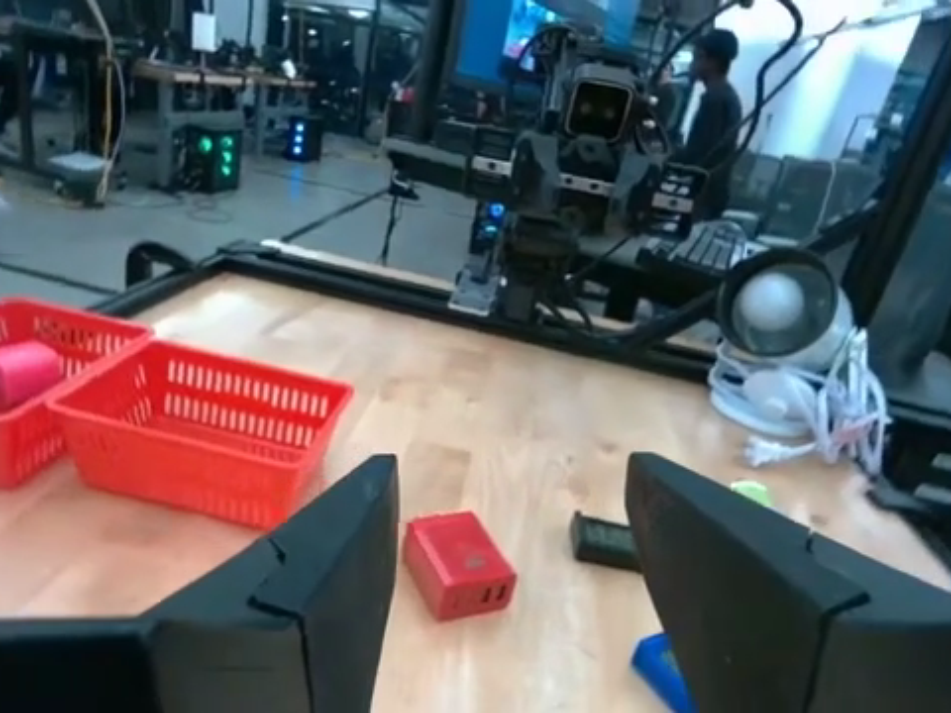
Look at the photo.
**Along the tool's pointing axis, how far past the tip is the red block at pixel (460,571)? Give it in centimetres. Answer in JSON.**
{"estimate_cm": 18.7}

